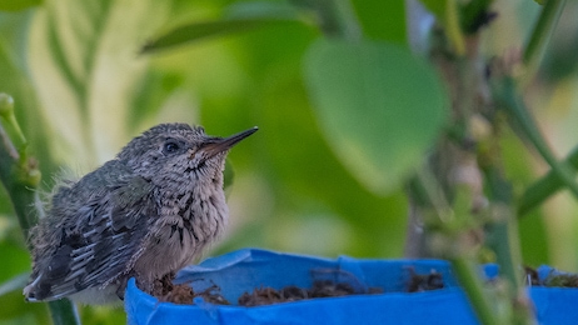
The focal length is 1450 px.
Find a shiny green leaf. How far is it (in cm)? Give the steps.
Position in the image: (375, 108)
Endpoints: (332, 40), (414, 169)
Span in pixels = √((414 − 332)² + (169 − 40)²) = 153 px
Physical span ≈ 2.9 cm
Depth = focal length × physical span / span in pixels = 1450 × 2.9 / 153 = 27.5 cm
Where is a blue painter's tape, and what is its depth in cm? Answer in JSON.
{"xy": [343, 324], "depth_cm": 32.3}
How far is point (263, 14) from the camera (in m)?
0.464
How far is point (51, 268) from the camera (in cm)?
44.2
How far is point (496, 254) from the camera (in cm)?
30.6
